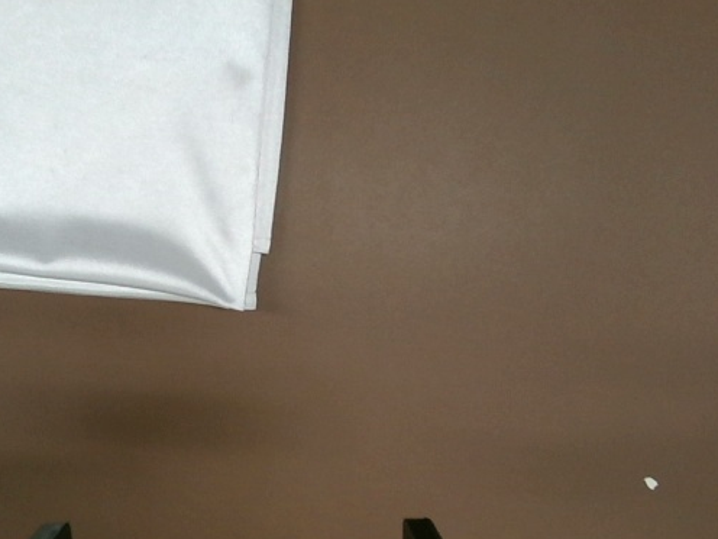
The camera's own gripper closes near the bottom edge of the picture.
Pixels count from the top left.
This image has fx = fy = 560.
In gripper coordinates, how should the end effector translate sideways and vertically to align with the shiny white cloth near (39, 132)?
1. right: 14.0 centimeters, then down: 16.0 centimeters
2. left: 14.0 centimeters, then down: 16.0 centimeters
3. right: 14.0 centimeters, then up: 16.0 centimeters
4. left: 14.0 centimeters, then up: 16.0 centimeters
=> 4. left: 14.0 centimeters, then up: 16.0 centimeters
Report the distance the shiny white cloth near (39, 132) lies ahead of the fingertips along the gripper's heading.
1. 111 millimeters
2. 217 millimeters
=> 2. 217 millimeters
